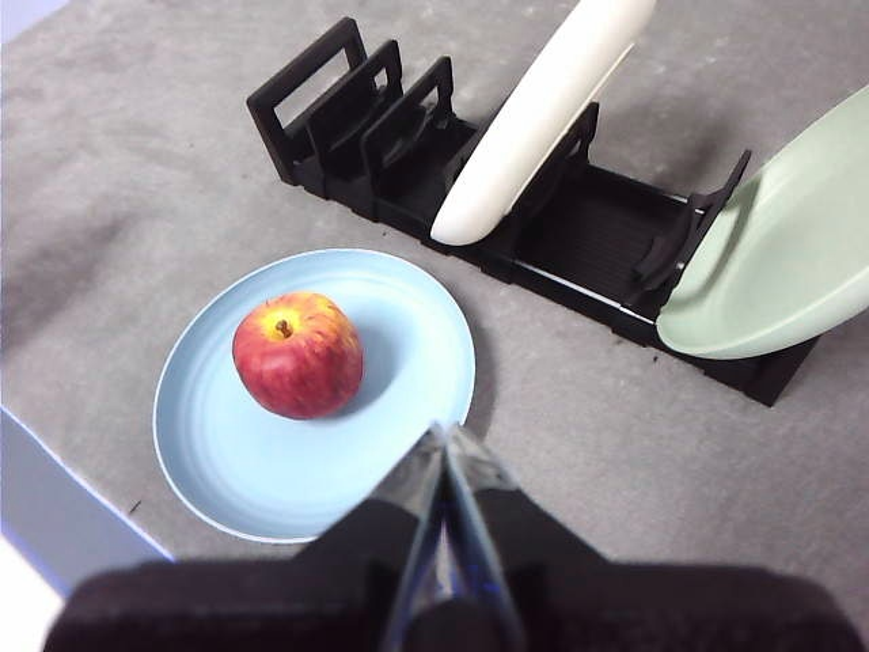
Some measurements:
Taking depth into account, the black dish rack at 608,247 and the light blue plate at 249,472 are 11.0 inches apart.
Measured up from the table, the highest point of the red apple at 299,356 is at 3.0 inches.
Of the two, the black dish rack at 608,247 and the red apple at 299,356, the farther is the black dish rack.
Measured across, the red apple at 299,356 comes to 2.6 inches.
